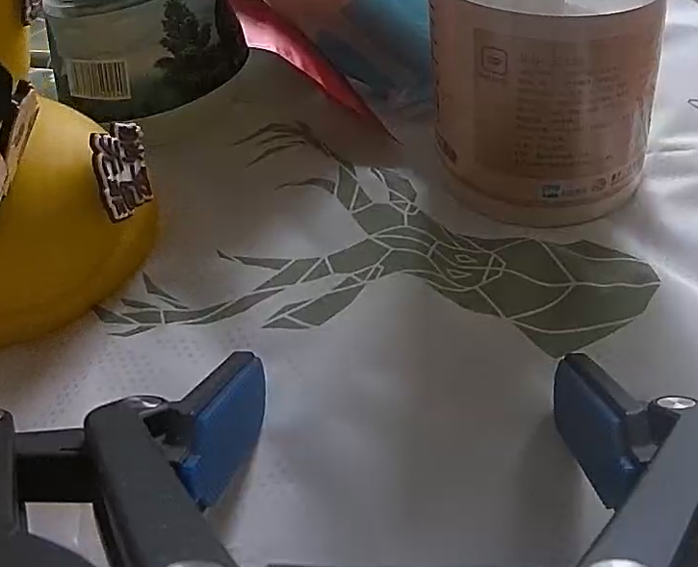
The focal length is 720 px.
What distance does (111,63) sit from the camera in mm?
253

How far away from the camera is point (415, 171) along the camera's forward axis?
236mm

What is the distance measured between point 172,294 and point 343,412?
0.066 meters

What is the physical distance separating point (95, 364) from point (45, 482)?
96 millimetres

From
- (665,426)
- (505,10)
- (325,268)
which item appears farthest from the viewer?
(325,268)

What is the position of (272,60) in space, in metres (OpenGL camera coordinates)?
(-0.034, 0.096, -0.299)

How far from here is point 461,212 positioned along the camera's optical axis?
219 millimetres

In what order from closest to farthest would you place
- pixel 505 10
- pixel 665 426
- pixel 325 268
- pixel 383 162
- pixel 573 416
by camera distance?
pixel 665 426 < pixel 573 416 < pixel 505 10 < pixel 325 268 < pixel 383 162

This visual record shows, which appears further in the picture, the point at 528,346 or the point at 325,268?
the point at 325,268

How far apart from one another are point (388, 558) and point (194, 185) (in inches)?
5.88

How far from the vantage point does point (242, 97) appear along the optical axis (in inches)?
11.12

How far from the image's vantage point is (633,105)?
19.2 cm

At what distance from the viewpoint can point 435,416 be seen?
0.162m

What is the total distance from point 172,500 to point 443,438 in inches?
3.67

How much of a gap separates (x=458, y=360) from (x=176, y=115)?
6.18 inches

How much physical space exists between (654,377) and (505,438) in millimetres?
39

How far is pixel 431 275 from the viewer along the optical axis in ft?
0.650

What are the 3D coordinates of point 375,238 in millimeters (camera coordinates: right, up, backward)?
(8, 13, -213)

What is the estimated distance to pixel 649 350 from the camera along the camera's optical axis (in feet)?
0.545

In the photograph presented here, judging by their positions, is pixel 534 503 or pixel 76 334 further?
pixel 76 334

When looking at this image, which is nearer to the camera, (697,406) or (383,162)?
(697,406)

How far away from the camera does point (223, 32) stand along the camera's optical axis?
27.1 cm

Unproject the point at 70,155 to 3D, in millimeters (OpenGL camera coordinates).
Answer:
(-77, 34, -185)
